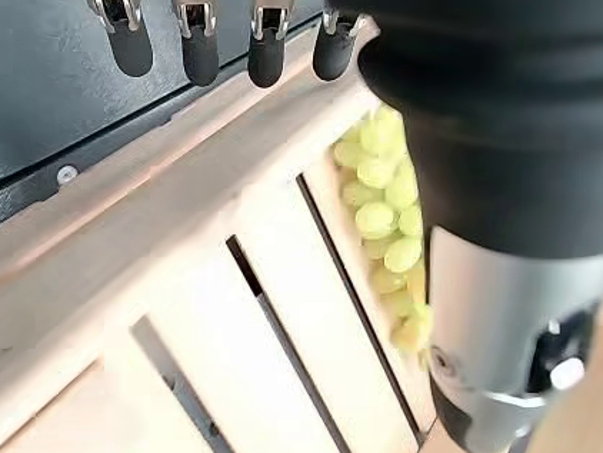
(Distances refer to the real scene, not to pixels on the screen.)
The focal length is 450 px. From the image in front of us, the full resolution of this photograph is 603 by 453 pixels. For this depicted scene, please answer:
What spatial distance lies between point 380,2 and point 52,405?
0.458ft

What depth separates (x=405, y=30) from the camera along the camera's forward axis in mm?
61

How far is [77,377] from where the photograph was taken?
138 millimetres

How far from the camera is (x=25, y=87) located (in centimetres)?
21.4

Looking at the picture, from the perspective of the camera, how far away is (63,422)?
0.14m

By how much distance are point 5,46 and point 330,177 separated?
207mm

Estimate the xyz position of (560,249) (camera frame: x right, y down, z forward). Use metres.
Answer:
(0.036, 0.003, 0.068)

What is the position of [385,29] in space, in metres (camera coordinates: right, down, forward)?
(0.011, -0.027, 0.063)

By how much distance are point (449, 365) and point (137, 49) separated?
0.430 feet

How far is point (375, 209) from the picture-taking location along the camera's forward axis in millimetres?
325

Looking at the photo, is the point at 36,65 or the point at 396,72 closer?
the point at 396,72

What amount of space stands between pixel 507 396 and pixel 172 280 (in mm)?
104

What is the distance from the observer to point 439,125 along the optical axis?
63 millimetres

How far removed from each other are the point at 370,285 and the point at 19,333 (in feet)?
0.87

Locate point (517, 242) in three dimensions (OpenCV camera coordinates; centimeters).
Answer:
(3.1, 0.2, 6.9)

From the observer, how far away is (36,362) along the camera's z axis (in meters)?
0.12

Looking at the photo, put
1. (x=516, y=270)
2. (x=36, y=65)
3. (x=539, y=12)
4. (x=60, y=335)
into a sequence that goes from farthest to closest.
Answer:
(x=36, y=65) > (x=60, y=335) > (x=516, y=270) > (x=539, y=12)

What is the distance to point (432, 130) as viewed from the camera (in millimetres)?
65

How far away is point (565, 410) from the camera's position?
1.433ft

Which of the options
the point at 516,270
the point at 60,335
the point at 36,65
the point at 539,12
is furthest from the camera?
the point at 36,65

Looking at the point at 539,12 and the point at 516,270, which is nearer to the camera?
the point at 539,12
